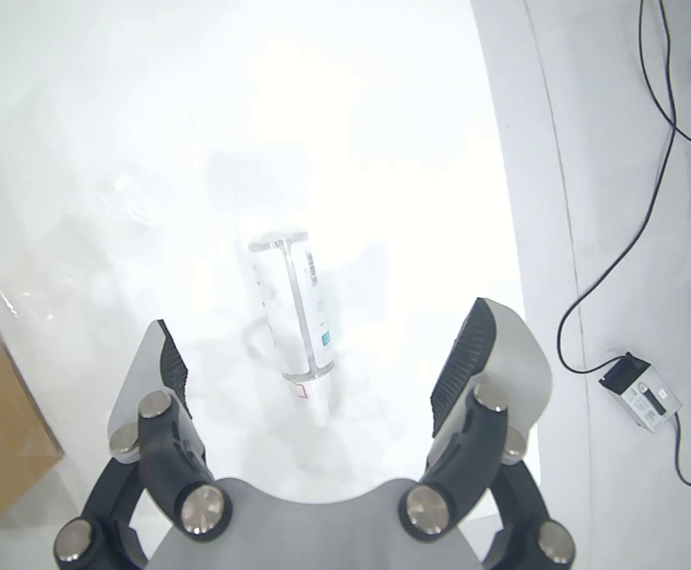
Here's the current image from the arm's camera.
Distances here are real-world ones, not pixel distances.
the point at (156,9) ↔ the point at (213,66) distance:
5 cm
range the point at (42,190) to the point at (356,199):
22 cm
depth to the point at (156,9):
17 cm
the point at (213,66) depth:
18 cm
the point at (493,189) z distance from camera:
21 cm
